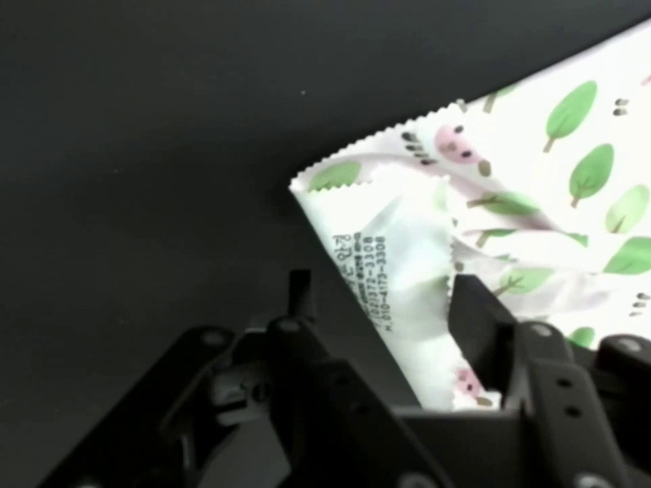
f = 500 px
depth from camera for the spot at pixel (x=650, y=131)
Approximately 17 centimetres
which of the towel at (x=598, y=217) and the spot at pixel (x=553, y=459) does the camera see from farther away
The towel at (x=598, y=217)
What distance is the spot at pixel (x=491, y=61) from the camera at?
Approximately 16 centimetres
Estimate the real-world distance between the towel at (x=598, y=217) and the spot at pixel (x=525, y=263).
Approximately 3 centimetres
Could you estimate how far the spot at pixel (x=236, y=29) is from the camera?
Approximately 15 centimetres
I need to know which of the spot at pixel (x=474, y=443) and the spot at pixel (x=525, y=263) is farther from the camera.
The spot at pixel (x=525, y=263)
